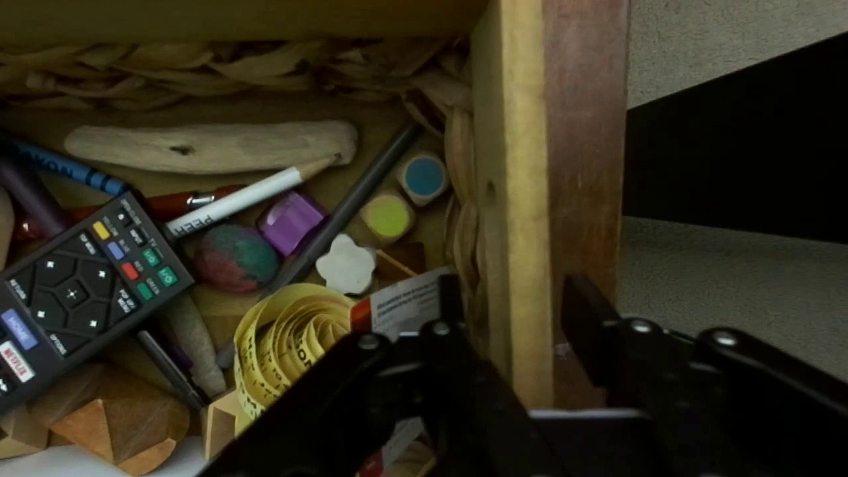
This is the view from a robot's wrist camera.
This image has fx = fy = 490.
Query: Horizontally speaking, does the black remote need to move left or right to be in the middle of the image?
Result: Right
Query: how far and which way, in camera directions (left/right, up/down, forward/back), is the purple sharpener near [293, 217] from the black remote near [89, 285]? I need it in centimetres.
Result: 7.5 cm to the right, 2.8 cm up and 2.1 cm forward
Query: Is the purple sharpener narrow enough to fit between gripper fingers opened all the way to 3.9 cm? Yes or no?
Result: Yes
